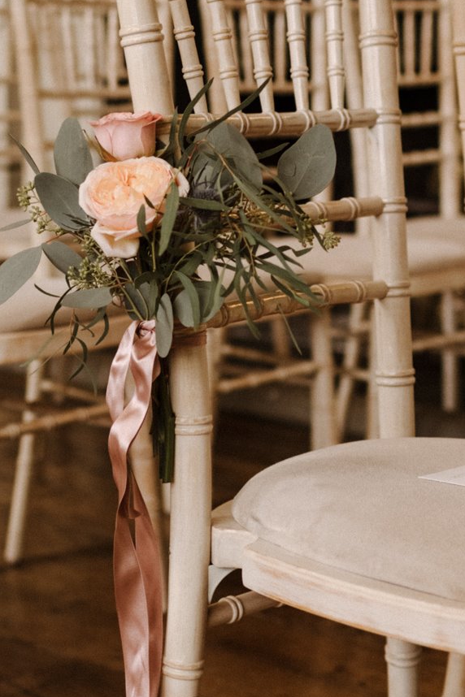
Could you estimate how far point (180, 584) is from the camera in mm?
1216

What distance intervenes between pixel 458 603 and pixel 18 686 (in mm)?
1178

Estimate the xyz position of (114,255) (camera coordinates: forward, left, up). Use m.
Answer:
(1.11, 0.09, 0.07)

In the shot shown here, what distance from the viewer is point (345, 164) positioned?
3.89 meters

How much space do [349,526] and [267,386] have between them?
2.90 meters

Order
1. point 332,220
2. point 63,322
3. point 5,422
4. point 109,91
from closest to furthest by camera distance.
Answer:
point 332,220 < point 63,322 < point 109,91 < point 5,422

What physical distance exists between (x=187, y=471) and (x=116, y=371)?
0.35 ft

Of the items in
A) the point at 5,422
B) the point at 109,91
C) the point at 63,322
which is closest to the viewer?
the point at 63,322

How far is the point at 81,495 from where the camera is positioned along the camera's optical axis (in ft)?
9.89

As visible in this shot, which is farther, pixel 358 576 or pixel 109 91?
pixel 109 91

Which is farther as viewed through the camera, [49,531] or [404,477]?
[49,531]

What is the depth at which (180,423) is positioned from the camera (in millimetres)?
1190

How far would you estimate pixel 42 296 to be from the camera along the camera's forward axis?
2.03 metres

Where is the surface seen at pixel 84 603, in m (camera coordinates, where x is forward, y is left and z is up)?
(2.38, 0.24, -0.42)

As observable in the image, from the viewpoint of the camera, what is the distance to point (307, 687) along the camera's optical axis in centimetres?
203

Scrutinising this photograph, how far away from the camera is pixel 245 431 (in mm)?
3526

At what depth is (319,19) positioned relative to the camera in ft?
9.63

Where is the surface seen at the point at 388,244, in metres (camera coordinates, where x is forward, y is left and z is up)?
(1.41, -0.15, 0.10)

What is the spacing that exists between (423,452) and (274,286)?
197mm

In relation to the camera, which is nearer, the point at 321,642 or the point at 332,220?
the point at 332,220

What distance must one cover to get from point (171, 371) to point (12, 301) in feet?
2.78

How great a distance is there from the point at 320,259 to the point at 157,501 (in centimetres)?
73

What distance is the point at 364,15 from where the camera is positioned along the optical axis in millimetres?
1423
